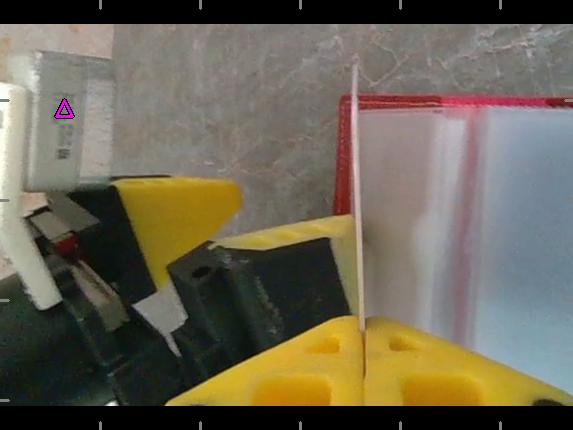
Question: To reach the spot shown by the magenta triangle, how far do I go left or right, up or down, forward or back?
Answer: left by 9.3 centimeters / up by 1.2 centimeters / forward by 8.1 centimeters

